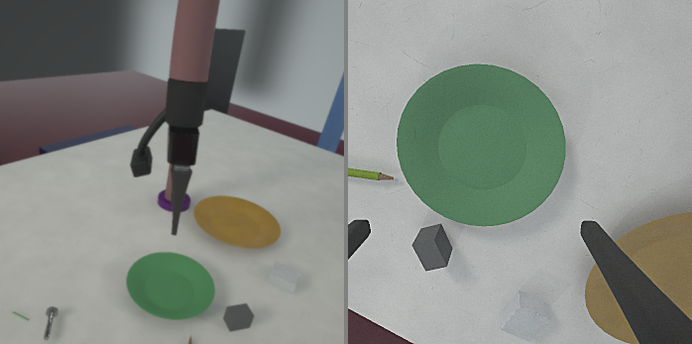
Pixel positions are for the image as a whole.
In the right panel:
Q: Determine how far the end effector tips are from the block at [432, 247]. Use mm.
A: 189
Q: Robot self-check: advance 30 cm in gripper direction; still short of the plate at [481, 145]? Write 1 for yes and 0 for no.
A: 0
